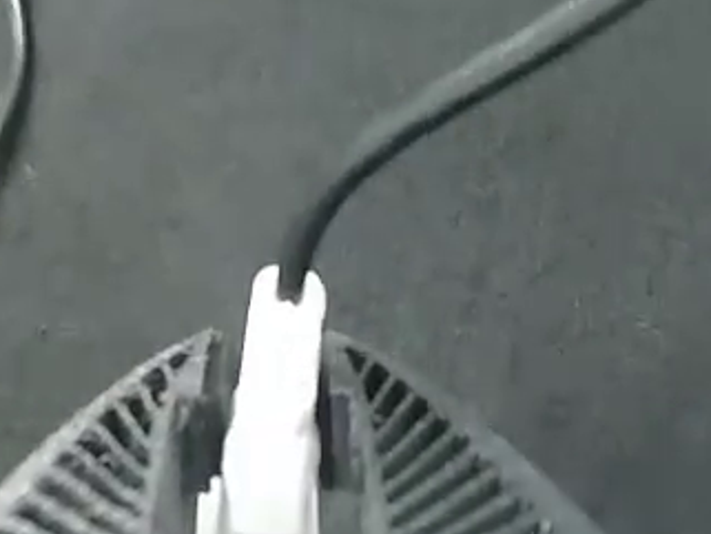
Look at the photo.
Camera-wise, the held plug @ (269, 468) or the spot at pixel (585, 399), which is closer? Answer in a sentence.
Between the spot at pixel (585, 399) and the held plug @ (269, 468), the nearer to the camera turns out to be the held plug @ (269, 468).
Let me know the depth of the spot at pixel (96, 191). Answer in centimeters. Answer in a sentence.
The spot at pixel (96, 191) sits 21.1 cm from the camera.
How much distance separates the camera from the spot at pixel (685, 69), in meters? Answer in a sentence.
In camera coordinates, the spot at pixel (685, 69) has a depth of 0.208 m.
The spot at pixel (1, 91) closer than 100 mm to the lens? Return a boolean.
False
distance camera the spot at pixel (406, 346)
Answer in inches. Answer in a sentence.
The spot at pixel (406, 346) appears at a camera distance of 7.4 in.
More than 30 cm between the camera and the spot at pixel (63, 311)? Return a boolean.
False
